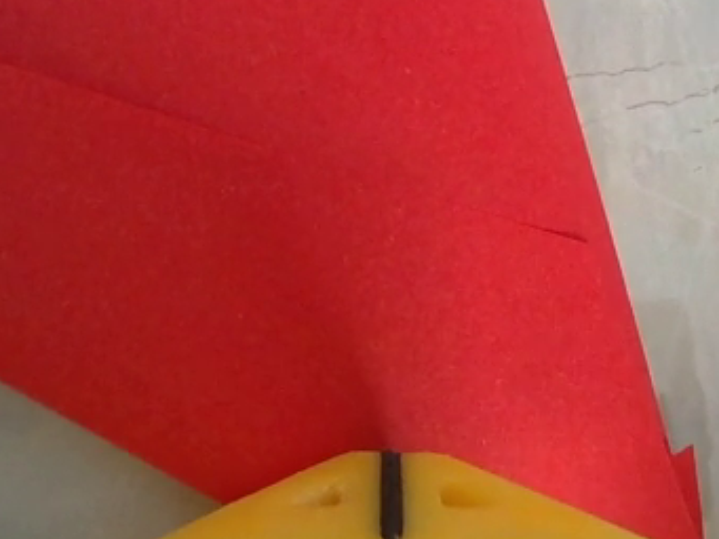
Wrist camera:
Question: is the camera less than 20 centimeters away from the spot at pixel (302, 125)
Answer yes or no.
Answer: Yes

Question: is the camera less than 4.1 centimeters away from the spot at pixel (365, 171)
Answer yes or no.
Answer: No

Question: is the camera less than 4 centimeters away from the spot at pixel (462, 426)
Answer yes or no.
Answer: No

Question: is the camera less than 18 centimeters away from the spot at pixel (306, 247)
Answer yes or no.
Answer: Yes

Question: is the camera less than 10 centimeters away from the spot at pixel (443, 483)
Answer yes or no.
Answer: Yes

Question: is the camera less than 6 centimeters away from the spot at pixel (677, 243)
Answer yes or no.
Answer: No

